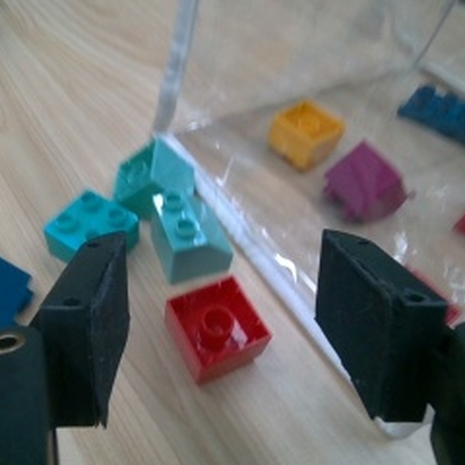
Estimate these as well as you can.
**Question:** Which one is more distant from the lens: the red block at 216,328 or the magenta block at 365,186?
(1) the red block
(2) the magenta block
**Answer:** 2

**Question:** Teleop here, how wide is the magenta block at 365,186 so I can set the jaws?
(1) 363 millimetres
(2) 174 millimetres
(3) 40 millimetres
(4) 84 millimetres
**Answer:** 3

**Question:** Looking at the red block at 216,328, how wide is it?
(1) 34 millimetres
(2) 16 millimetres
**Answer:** 1

